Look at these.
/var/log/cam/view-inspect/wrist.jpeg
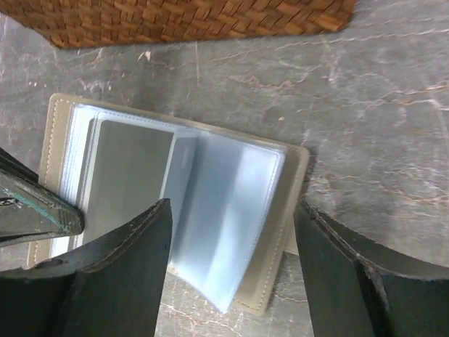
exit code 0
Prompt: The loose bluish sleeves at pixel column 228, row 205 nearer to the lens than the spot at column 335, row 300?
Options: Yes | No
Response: No

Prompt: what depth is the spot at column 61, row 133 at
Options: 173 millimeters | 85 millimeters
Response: 173 millimeters

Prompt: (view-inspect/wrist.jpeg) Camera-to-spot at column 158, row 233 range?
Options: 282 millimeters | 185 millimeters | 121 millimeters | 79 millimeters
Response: 121 millimeters

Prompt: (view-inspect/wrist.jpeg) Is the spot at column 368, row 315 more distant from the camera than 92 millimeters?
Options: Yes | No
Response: No

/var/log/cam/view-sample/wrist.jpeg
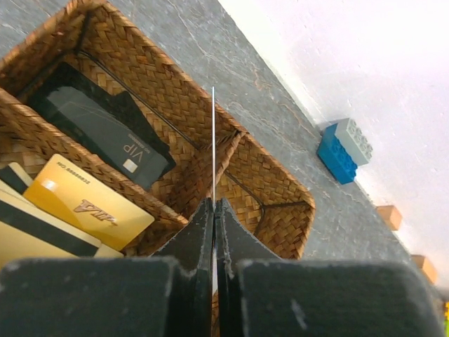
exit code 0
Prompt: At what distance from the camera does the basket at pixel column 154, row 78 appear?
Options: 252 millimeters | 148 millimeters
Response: 252 millimeters

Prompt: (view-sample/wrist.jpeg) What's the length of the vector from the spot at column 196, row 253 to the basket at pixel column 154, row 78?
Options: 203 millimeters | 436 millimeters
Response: 203 millimeters

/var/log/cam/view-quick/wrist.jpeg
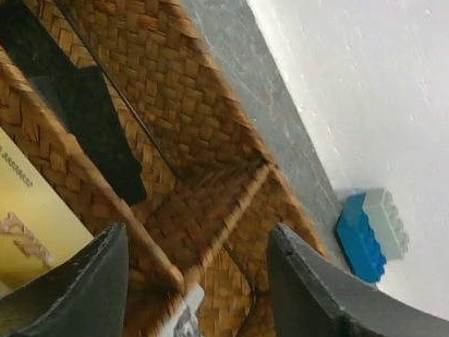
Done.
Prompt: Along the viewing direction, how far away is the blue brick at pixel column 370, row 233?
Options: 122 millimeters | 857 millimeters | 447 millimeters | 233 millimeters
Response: 447 millimeters

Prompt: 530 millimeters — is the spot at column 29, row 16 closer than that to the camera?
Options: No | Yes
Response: Yes

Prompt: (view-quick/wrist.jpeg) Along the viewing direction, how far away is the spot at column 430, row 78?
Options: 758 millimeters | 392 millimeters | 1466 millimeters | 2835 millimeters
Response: 392 millimeters

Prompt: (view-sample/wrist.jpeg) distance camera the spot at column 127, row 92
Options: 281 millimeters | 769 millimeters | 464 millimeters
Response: 281 millimeters

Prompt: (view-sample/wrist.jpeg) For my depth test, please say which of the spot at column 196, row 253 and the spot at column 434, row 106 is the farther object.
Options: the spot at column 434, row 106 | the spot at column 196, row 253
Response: the spot at column 434, row 106

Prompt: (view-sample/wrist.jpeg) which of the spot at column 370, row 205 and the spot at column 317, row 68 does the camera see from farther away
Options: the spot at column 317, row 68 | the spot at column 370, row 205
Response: the spot at column 370, row 205

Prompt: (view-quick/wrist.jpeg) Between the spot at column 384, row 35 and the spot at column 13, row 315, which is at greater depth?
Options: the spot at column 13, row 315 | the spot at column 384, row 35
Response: the spot at column 384, row 35

